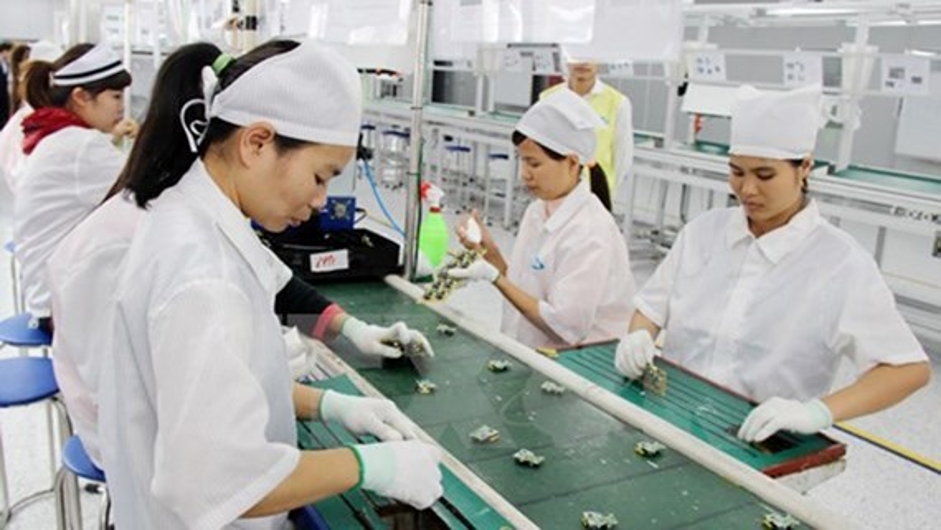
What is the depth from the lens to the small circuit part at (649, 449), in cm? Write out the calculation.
Edges: (633, 448), (665, 448)
Physical size parallel to the image plane ≈ 5.0 cm
Apparent size = 665 - 633 = 32 px
Focal length ≈ 760 px
Distance = focal length × physical size / apparent size = 760 × 5.0 / 32 = 118.8 cm
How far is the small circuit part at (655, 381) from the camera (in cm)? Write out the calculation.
Edges: (655, 364), (655, 394)
Physical size parallel to the image plane ≈ 6.1 cm
Apparent size = 394 - 364 = 30 px
Distance = focal length × physical size / apparent size = 760 × 6.1 / 30 = 154.5 cm
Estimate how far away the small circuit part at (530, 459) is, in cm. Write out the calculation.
Edges: (513, 454), (544, 462)
Physical size parallel to the image plane ≈ 4.8 cm
Apparent size = √((544 - 513)² + (462 - 454)²) = 32 px
Distance = focal length × physical size / apparent size = 760 × 4.8 / 32 = 114.0 cm
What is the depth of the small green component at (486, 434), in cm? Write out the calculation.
Edges: (469, 435), (500, 435)
Physical size parallel to the image plane ≈ 4.9 cm
Apparent size = 500 - 469 = 31 px
Distance = focal length × physical size / apparent size = 760 × 4.9 / 31 = 120.1 cm
